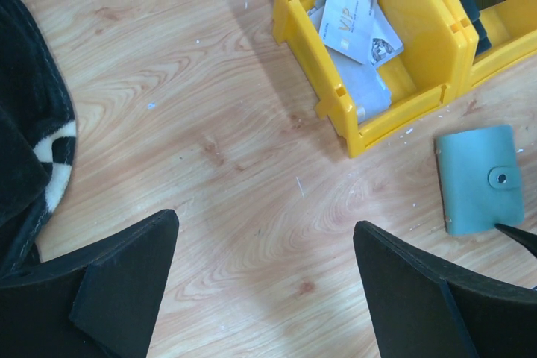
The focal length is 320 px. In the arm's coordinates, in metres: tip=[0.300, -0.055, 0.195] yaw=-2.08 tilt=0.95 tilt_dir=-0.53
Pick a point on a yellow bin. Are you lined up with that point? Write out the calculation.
Yellow bin: at (435, 71)
Where the gripper would land if lowered vertically: (255, 213)
Gap right in the image ≈ 0.167 m
Gap up in the image ≈ 0.138 m
Image right, in the arm's axes = (cos(yaw), sin(yaw)) = (cos(-2.08), sin(-2.08)) = (-0.487, -0.873)
Image up, in the arm's axes = (-sin(yaw), cos(yaw)) = (0.873, -0.487)
Move = gap right × image right + gap up × image up = 0.167 × (-0.487, -0.873) + 0.138 × (0.873, -0.487) = (0.039, -0.213) m
New position = tip + move = (0.300, -0.055) + (0.039, -0.213) = (0.339, -0.268) m
Distance to move = √(0.039² + (-0.213)²) = 0.217 m
Lined up (within 0.02 m)? 0.217 ≥ 0.02, so no
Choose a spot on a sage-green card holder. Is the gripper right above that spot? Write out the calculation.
Sage-green card holder: at (479, 173)
Where the gripper would land if lowered vertically: (255, 213)
Gap right in the image ≈ 0.227 m
Gap up in the image ≈ 0.045 m
Image right, in the arm's axes = (cos(yaw), sin(yaw)) = (cos(-2.08), sin(-2.08)) = (-0.487, -0.873)
Image up, in the arm's axes = (-sin(yaw), cos(yaw)) = (0.873, -0.487)
Move = gap right × image right + gap up × image up = 0.227 × (-0.487, -0.873) + 0.045 × (0.873, -0.487) = (-0.071, -0.220) m
New position = tip + move = (0.300, -0.055) + (-0.071, -0.220) = (0.229, -0.275) m
Distance to move = √((-0.071)² + (-0.220)²) = 0.231 m
Lined up (within 0.02 m)? 0.231 ≥ 0.02, so no
